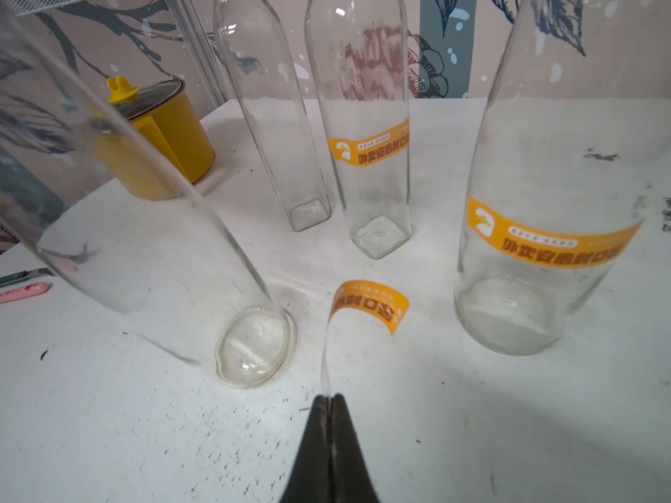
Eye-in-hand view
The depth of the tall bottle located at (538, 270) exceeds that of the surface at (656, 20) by 59 mm.
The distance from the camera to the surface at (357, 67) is 171 mm.
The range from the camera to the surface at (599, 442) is 168 mm.
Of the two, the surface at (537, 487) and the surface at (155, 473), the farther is the surface at (155, 473).
